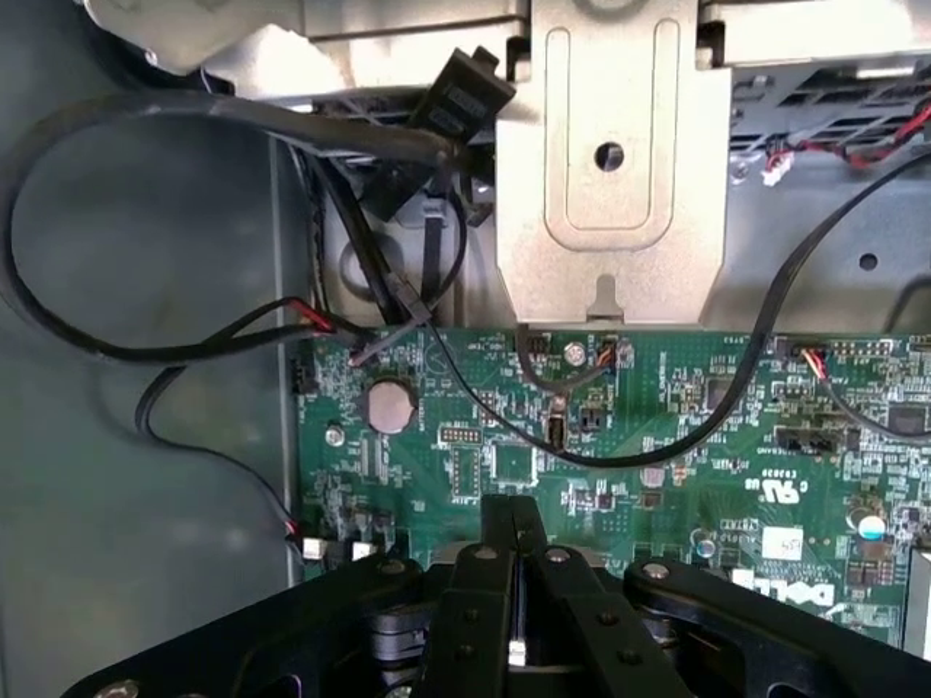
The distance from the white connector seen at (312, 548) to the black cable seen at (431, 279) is 117 mm.
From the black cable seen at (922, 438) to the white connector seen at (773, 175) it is 102 mm.
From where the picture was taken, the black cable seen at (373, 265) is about 227 mm away.
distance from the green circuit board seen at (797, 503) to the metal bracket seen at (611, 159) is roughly 151 mm
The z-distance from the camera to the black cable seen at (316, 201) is 237 mm.
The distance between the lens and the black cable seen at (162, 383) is 151 mm.
